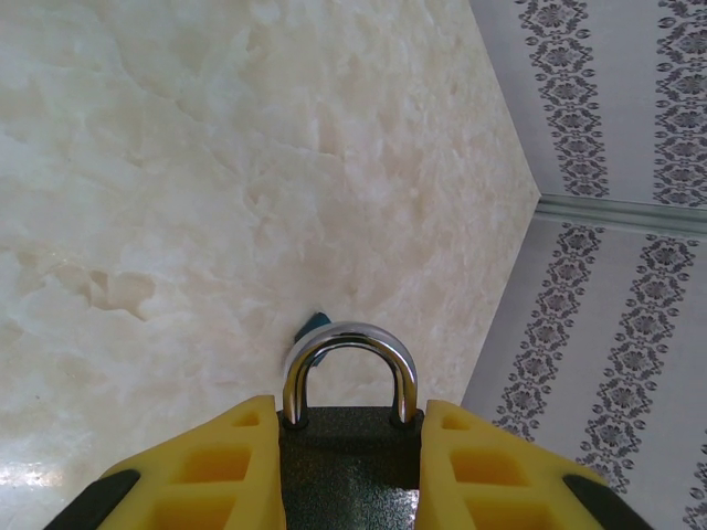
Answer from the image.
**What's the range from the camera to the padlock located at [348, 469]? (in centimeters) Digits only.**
8.5

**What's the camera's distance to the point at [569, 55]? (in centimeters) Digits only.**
51.6

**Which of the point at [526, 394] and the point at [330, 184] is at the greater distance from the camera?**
point at [526, 394]

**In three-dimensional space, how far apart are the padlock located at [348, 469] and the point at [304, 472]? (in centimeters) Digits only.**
0.9

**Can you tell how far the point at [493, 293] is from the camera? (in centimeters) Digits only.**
71.2

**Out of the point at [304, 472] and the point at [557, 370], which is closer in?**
point at [304, 472]

